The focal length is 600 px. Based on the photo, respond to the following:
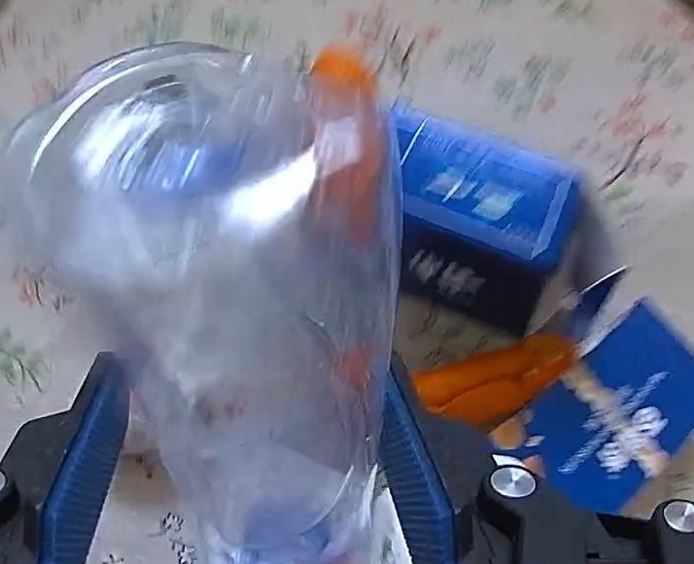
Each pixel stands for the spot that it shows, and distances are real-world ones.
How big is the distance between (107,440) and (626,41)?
0.33m

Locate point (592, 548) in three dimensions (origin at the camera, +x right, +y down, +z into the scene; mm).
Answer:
(35, 37, 72)

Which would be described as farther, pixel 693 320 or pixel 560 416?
pixel 693 320

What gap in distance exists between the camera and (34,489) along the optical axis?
0.07 m

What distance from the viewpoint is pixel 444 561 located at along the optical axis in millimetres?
72

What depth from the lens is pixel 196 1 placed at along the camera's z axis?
0.33m

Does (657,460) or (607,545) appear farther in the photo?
(657,460)

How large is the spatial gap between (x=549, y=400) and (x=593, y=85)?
17.1cm

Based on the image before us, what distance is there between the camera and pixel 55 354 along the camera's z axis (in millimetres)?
251

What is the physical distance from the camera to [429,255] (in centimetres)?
21.2

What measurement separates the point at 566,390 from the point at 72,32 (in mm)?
360

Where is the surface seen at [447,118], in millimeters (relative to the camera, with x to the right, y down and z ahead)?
(49, -77, 277)

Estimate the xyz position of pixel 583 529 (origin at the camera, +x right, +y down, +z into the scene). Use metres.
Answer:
(0.032, 0.032, 0.070)

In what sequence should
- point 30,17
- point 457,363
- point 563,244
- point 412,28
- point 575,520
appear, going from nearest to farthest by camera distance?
1. point 575,520
2. point 563,244
3. point 457,363
4. point 412,28
5. point 30,17

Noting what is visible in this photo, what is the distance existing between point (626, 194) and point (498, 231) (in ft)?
0.33

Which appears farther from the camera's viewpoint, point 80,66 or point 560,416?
point 80,66

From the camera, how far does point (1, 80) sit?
1.114 feet

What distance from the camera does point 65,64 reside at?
1.083 ft

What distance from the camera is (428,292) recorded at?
0.23 metres

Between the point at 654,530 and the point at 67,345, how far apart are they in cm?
24.9

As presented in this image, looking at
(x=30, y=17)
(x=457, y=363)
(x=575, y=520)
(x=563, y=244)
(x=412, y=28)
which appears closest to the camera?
(x=575, y=520)

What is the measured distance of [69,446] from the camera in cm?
8.2

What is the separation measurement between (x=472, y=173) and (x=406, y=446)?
131 mm
